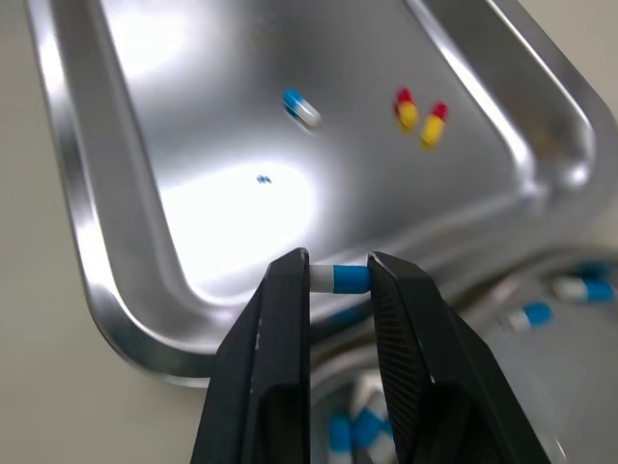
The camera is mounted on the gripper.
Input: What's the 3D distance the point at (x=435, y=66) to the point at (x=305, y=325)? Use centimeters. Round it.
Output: approximately 18 centimeters
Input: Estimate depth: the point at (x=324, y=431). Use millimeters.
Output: approximately 128 millimeters
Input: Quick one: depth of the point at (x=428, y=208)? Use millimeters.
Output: approximately 168 millimeters
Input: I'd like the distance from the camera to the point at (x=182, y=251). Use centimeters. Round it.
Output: approximately 16 centimeters
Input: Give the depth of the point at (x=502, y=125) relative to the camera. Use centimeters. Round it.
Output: approximately 18 centimeters
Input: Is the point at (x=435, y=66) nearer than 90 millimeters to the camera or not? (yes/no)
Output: no
